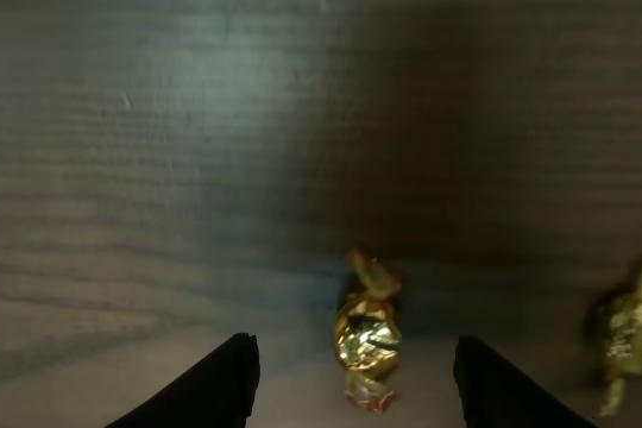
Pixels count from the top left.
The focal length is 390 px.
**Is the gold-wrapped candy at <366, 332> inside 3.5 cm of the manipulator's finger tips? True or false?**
true

